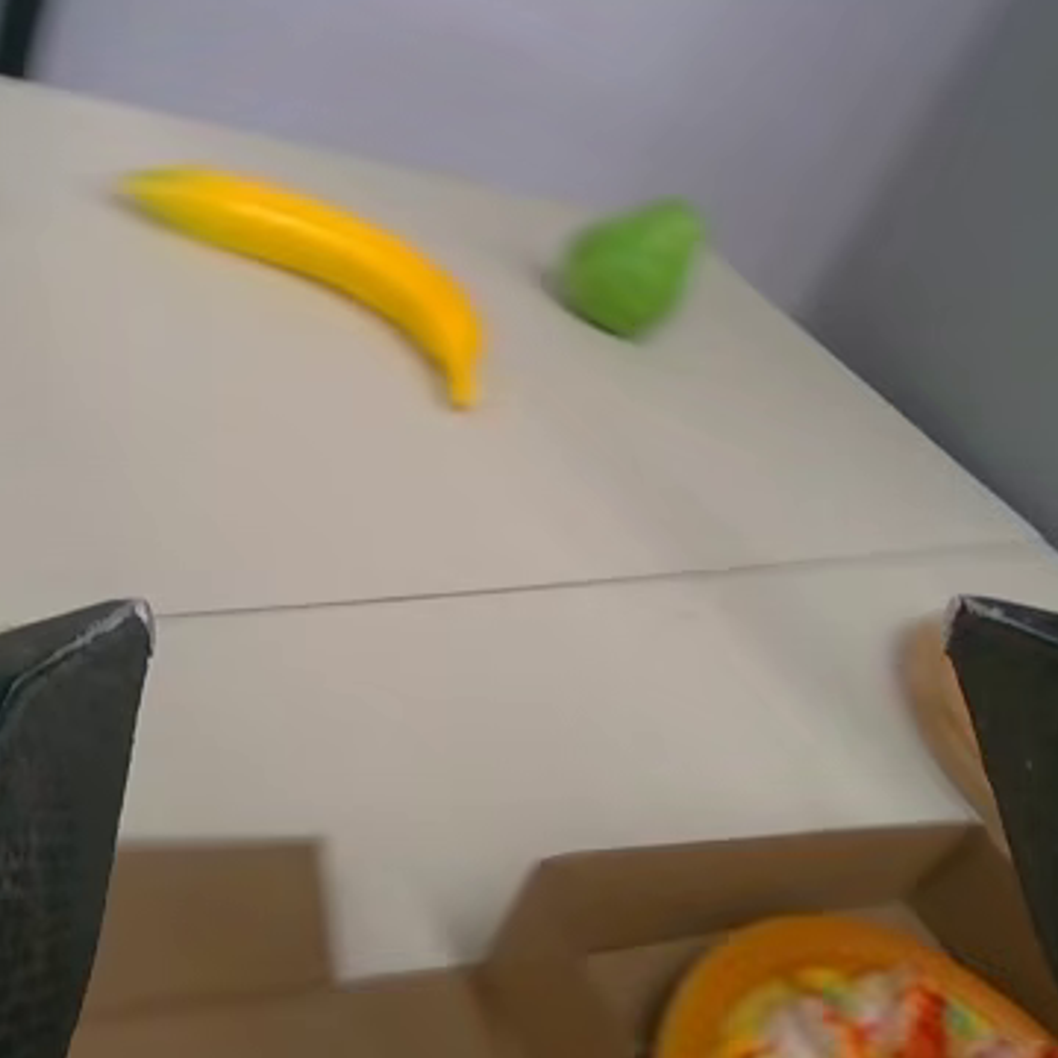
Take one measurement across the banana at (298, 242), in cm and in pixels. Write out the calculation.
Physical size ≈ 16.9 cm
Edge pixels: (179, 168), (478, 354)
Size in the image = √((478 − 179)² + (354 − 168)²) = 352 px
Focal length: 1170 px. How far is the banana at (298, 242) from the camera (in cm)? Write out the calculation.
Depth = focal length × physical size / size in the image = 1170 × 16.9 / 352 = 56.2 cm
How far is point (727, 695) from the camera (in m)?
0.450
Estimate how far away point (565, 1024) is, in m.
0.272
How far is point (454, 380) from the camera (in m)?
0.546
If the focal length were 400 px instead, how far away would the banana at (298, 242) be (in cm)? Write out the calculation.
Depth = focal length × physical size / size in the image = 400 × 16.9 / 352 = 19.2 cm
